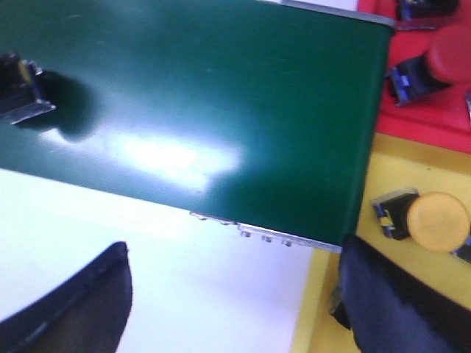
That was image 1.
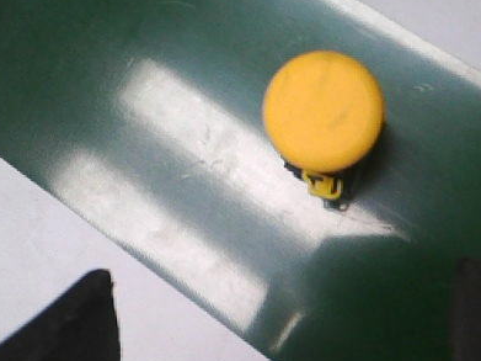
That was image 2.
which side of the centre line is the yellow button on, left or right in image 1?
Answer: right
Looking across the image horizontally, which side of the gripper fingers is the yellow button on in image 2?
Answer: right
